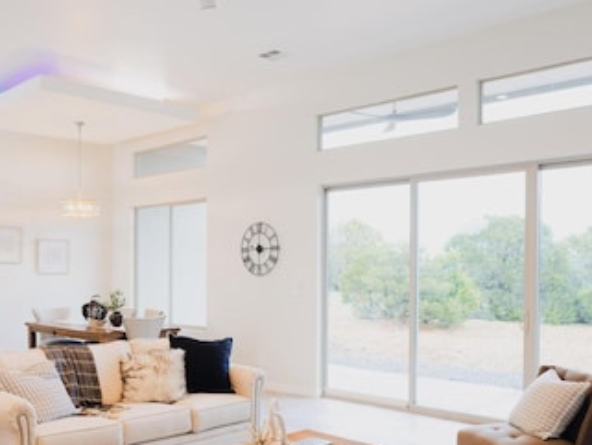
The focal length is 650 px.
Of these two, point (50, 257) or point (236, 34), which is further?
point (50, 257)

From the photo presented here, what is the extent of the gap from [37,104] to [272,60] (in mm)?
2557

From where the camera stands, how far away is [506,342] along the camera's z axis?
19.0ft

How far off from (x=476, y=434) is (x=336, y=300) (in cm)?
319

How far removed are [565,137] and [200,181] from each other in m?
4.44

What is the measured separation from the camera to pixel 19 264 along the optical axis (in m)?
8.61

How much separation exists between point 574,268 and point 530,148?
1.06 m

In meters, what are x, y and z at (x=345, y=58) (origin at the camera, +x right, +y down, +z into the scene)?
(0.48, -1.62, 6.71)

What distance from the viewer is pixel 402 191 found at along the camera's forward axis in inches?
259

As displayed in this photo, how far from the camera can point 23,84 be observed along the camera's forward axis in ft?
22.1

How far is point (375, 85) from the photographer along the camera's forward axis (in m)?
6.68

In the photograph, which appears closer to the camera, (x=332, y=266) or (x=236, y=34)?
(x=236, y=34)

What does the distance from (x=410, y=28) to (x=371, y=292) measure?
253cm

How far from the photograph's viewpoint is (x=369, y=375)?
6.67 meters

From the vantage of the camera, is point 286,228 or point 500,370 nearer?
point 500,370

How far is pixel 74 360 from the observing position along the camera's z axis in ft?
13.3

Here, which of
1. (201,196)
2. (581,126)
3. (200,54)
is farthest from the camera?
(201,196)

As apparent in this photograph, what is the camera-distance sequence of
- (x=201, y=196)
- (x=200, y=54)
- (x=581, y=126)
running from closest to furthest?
(x=581, y=126), (x=200, y=54), (x=201, y=196)

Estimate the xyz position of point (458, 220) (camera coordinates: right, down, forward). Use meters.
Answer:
(1.49, 0.00, 6.16)

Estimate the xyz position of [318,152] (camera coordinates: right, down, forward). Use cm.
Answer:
(22, -74, 711)

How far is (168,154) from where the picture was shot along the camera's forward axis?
907cm

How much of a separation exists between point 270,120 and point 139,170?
2.71 m

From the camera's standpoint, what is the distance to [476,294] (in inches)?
236
